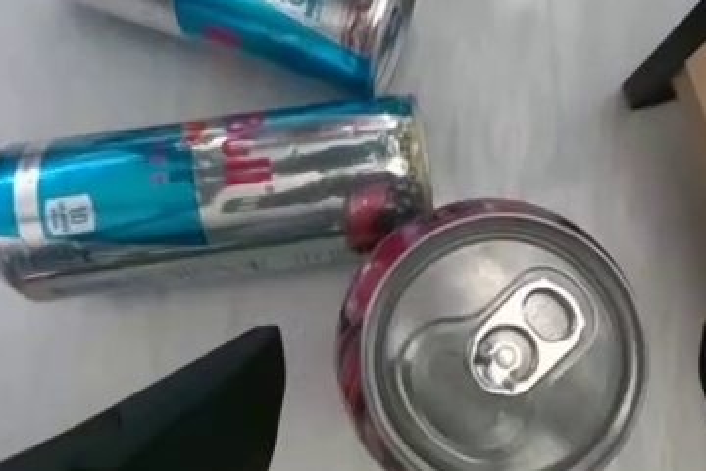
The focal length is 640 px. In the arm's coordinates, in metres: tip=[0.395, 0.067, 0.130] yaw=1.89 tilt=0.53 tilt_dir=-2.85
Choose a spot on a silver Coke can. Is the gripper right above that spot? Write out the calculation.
Silver Coke can: at (491, 342)
Spot straight below the gripper: (485, 362)
Offset right in the picture ≈ 0.001 m
Offset up in the picture ≈ 0.004 m
Picture right, in the arm's axes = (cos(yaw), sin(yaw)) = (cos(1.89), sin(1.89)) = (-0.314, 0.949)
Picture up, in the arm's axes = (-sin(yaw), cos(yaw)) = (-0.949, -0.314)
Move = offset right · picture right + offset up · picture up = 0.001 · (-0.314, 0.949) + 0.004 · (-0.949, -0.314) = (-0.004, 0.000) m
Target = tip + move = (0.395, 0.067) + (-0.004, 0.000) = (0.391, 0.067) m
Distance to move = √((-0.004)² + 0.000²) = 0.004 m
Lined up (within 0.02 m)? 0.004 < 0.02, so yes
